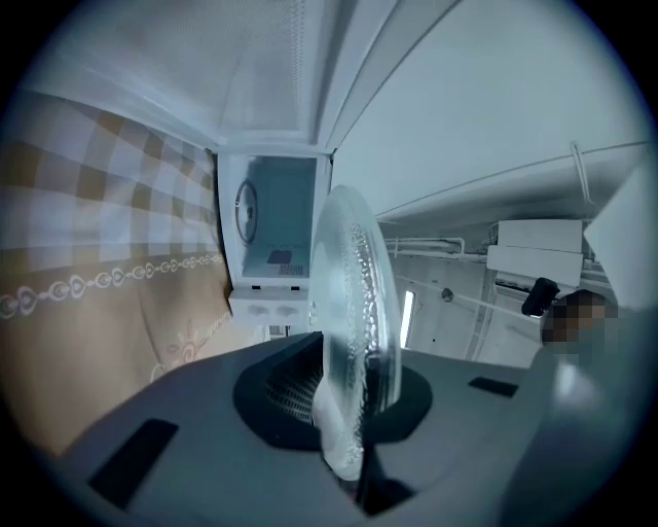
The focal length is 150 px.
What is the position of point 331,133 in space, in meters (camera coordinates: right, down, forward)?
(0.004, -0.170, 0.172)

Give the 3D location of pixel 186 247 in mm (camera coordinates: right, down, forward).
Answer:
(-235, -22, 203)

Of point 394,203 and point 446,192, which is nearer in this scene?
point 446,192

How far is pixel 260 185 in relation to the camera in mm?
476

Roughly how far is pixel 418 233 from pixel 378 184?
7.162 feet

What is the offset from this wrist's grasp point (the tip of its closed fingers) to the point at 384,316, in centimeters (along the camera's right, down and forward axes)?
(1.6, -2.9, -4.7)

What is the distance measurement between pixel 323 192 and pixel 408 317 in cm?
284.3

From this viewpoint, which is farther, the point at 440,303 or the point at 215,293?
the point at 440,303

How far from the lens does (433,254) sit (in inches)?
74.41

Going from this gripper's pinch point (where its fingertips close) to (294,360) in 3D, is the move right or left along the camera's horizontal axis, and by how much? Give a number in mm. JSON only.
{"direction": "left", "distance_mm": 26}

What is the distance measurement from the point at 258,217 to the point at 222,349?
414 mm

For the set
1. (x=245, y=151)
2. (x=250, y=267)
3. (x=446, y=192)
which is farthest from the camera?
(x=446, y=192)

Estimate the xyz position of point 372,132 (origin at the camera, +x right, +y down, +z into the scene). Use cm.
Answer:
(19.5, -56.6, 55.2)

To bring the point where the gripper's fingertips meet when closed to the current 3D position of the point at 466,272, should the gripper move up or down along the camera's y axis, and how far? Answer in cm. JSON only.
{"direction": "down", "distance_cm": 13.3}

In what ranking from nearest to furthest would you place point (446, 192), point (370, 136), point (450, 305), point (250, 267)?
point (250, 267), point (370, 136), point (446, 192), point (450, 305)

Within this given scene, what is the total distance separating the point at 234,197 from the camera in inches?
11.79

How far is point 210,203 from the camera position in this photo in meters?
0.263

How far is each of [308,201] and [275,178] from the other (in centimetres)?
14.7

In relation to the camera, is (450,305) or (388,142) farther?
(450,305)

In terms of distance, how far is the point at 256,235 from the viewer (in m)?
0.496

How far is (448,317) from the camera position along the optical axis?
2.323 m

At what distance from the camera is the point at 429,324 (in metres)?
2.773

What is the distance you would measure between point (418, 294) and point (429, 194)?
8.679 feet

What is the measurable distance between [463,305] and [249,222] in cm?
307.3

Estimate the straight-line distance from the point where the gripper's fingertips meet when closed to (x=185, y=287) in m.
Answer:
0.260

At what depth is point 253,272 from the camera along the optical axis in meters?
0.380

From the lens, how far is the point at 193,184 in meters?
0.200
